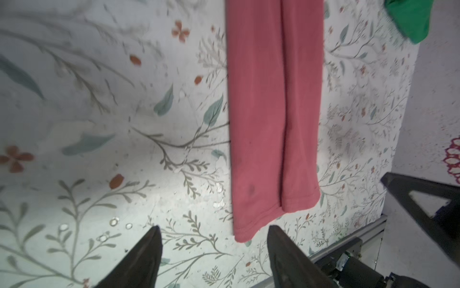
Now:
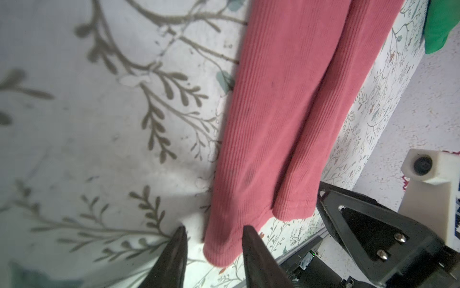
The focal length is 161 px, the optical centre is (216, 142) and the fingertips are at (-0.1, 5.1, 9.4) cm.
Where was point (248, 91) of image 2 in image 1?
[237, 150]
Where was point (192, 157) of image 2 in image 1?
[208, 192]
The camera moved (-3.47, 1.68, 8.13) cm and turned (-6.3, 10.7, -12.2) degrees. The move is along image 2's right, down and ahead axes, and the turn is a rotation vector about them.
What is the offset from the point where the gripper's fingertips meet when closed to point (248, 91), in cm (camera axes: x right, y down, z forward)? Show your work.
Match in image 1: (237, 150)
Lens distortion: small
With the camera's turn undone = (237, 150) rotated by (6.3, -10.7, 12.2) degrees = (207, 133)
Disparity in y = 133 - 91 = 42 px
Pixels from centre = 133 - 142 = -9 px
Depth = (focal length × move down - pixels from centre × move ahead) / disparity = (161 × 1.68 - (-9) × 8.13) / 42 = (270.48 - (-73.17)) / 42 = 343.65 / 42 = 8.2 cm
Right of the camera = (x - centre x) × depth / focal length = (248 - 216) × 8.2 / 161 = 1.6 cm
Down from the camera = (y - centre y) × depth / focal length = (91 - 142) × 8.2 / 161 = -2.6 cm
Offset = (right, down, depth) - fingertips = (1.6, -2.6, 8.2) - (-0.1, 5.1, 9.4) = (1.7, -7.7, -1.2) cm
Between the fingers? no
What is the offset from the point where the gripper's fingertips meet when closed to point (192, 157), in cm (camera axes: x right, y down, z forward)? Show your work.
Match in image 1: (208, 192)
Lens distortion: small
With the camera's turn undone = (208, 192) rotated by (6.3, -10.7, 12.2) degrees = (169, 169)
Disparity in x = 169 - 192 = -23 px
Pixels from centre = 169 - 216 = -47 px
Depth = (focal length × move right - pixels from centre × move ahead) / disparity = (161 × (-3.47) - (-47) × 8.13) / (-23) = (-558.67 - (-382.11)) / (-23) = -176.56 / (-23) = 7.7 cm
Right of the camera = (x - centre x) × depth / focal length = (192 - 216) × 7.7 / 161 = -1.1 cm
Down from the camera = (y - centre y) × depth / focal length = (157 - 142) × 7.7 / 161 = 0.7 cm
Offset = (right, down, depth) - fingertips = (-1.1, 0.7, 7.7) - (-0.1, 5.1, 9.4) = (-1.0, -4.4, -1.7) cm
Between the fingers? no
